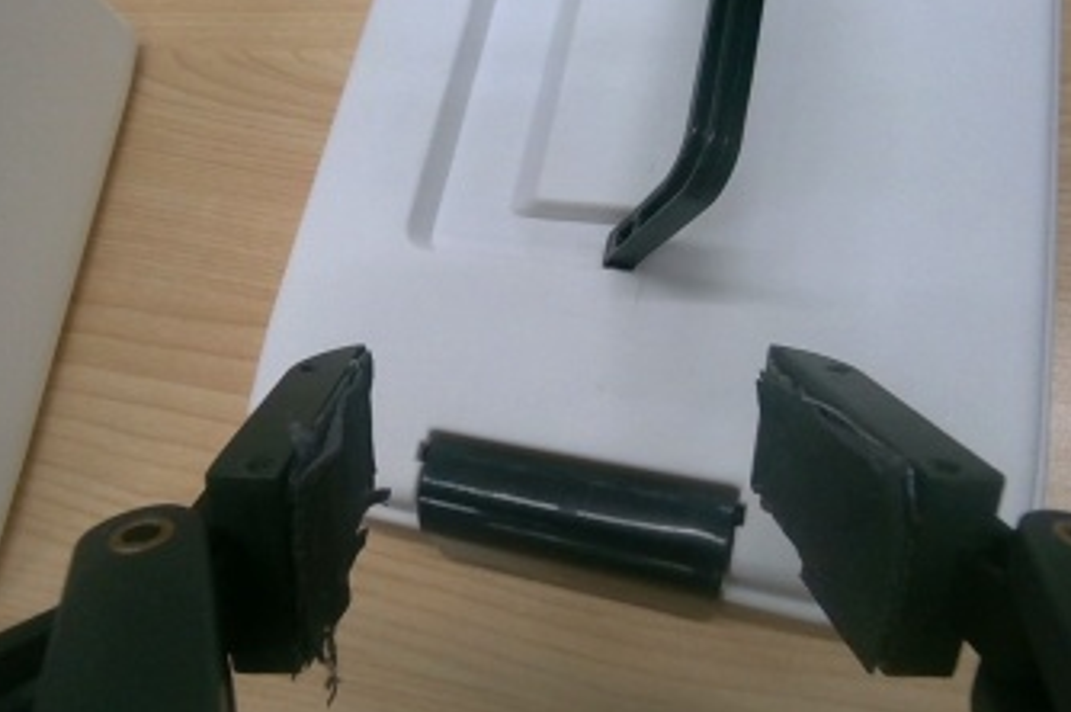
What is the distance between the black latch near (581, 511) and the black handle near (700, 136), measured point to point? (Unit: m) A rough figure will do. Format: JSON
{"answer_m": 0.08}
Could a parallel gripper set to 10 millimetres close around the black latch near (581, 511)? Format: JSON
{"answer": false}
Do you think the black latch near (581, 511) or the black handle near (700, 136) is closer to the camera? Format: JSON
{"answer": "black handle"}
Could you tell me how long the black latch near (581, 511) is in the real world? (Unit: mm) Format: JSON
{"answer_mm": 68}
